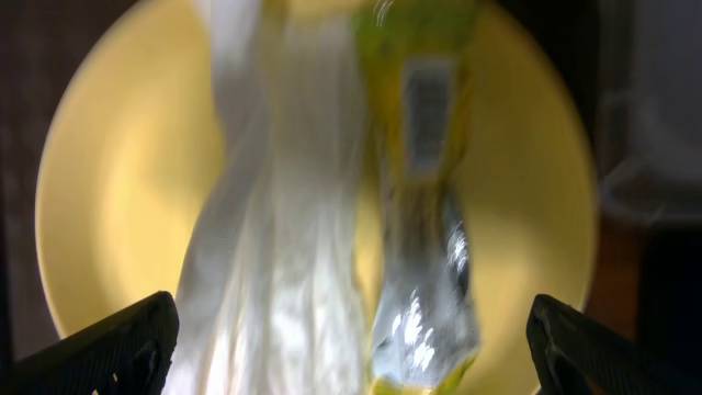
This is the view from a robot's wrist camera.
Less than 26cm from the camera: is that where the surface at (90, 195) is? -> yes
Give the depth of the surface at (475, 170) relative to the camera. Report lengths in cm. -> 13.1
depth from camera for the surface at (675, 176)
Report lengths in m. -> 0.133
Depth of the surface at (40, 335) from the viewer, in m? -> 0.142
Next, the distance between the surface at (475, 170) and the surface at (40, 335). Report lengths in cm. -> 18.4
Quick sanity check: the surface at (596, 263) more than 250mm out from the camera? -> no
